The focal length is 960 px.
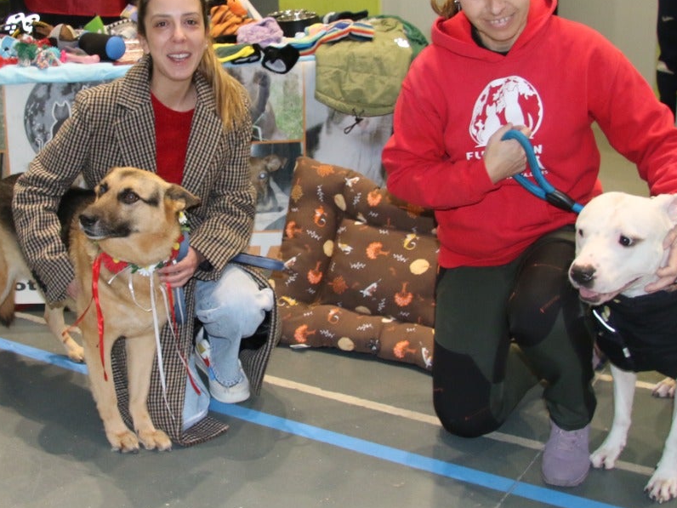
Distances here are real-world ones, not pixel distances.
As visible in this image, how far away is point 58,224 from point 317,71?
1274 mm

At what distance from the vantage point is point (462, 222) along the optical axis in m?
2.45

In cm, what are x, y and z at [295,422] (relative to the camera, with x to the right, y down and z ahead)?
(-12, 46, 269)

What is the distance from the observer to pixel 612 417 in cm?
272

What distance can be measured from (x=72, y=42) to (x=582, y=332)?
7.22 ft

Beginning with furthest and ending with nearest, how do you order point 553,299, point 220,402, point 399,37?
point 399,37 > point 220,402 > point 553,299

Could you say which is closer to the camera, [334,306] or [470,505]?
[470,505]

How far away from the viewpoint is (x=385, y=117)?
3.55 m

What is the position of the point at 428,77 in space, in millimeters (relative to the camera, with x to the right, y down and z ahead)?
(218, -435, 2364)

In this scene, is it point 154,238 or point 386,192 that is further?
point 386,192

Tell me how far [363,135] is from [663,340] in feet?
5.57

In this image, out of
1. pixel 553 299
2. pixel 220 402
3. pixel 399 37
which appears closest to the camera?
pixel 553 299

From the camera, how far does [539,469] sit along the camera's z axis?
2.48m

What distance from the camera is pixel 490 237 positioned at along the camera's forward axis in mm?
2437

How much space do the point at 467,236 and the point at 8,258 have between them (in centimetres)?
137

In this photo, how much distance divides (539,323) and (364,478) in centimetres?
58

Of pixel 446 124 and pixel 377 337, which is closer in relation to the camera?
pixel 446 124

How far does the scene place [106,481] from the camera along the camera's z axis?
237 cm

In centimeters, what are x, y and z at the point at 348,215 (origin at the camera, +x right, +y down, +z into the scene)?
(3, -13, 332)

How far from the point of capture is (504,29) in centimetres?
224

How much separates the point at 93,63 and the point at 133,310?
4.30 feet

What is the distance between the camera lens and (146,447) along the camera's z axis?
99.6 inches

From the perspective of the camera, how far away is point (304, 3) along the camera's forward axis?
7.77 meters
